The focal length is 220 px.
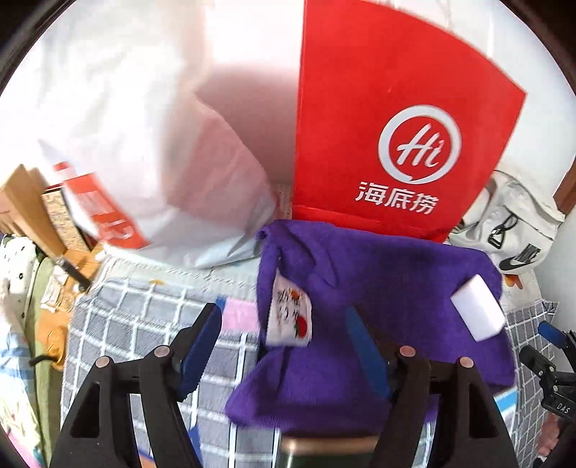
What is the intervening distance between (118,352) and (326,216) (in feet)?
0.969

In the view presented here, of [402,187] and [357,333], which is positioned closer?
[357,333]

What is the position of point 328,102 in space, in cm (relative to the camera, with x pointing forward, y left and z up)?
(14.2, -3.4, 11.5)

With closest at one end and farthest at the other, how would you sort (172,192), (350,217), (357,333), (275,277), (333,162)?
(357,333) → (172,192) → (333,162) → (275,277) → (350,217)

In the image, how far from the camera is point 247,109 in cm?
24.4

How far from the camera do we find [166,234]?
0.162 metres

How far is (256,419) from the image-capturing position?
0.452 ft

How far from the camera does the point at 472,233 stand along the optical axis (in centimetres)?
24.9

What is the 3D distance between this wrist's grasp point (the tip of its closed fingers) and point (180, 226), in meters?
0.101

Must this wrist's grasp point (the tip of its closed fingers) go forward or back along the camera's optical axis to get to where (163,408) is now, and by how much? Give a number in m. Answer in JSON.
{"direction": "back", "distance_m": 0.085}

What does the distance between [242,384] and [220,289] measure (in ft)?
0.375

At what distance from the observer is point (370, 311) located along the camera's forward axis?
227 mm

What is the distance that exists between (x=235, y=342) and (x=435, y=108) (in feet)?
0.937

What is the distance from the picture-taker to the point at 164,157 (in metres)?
0.107

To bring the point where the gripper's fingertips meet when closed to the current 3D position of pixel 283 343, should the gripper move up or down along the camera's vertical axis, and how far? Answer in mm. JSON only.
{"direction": "down", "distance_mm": 47}

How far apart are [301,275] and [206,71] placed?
21.7 cm

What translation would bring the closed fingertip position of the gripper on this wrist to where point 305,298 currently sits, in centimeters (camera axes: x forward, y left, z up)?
(9.5, -2.2, -1.5)

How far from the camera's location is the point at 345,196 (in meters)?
0.222

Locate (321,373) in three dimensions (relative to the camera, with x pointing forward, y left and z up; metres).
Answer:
(0.189, -0.036, -0.120)

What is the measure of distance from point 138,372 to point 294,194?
21.5 cm

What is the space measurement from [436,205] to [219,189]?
8.94 inches

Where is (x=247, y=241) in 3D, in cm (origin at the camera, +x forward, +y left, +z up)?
(23.5, 3.9, 0.9)

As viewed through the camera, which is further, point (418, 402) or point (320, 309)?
point (320, 309)

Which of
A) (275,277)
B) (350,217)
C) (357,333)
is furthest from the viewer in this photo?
(350,217)

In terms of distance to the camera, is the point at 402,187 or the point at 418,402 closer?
the point at 418,402

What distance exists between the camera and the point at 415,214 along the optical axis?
0.221 m

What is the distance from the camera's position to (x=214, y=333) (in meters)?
0.099
